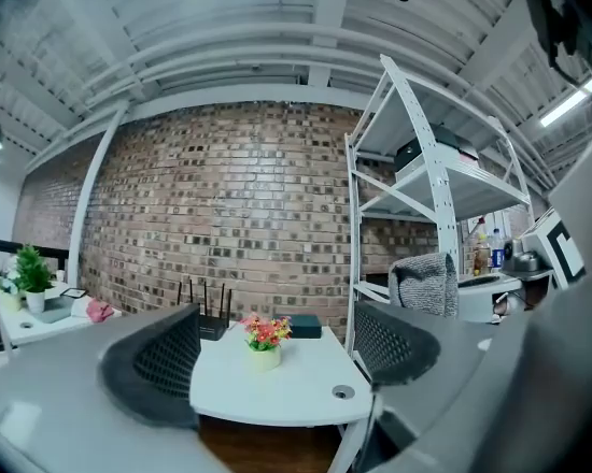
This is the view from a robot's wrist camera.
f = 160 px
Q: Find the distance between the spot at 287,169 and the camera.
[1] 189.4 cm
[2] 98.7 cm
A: 2
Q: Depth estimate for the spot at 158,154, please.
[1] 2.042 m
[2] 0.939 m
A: 2
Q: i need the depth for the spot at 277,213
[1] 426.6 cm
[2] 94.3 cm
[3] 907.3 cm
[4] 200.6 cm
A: 2
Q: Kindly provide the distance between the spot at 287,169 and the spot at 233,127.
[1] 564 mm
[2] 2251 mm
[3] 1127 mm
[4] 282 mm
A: 1
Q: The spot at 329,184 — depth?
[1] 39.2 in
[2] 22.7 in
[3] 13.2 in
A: 1
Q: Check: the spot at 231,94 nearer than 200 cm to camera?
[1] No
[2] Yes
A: 2
